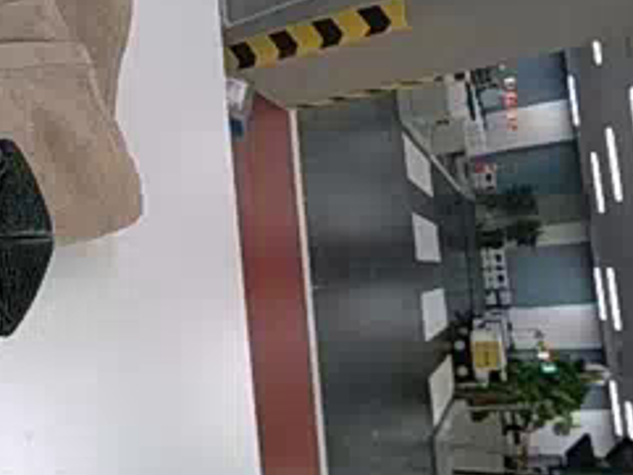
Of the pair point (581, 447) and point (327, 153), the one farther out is point (581, 447).
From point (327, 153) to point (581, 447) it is 15.1 ft.
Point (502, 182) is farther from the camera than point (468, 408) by 16.6 ft.
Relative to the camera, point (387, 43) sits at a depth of 8.1 ft.
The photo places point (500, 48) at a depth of 8.8 ft.
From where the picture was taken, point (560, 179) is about 43.2 ft away.
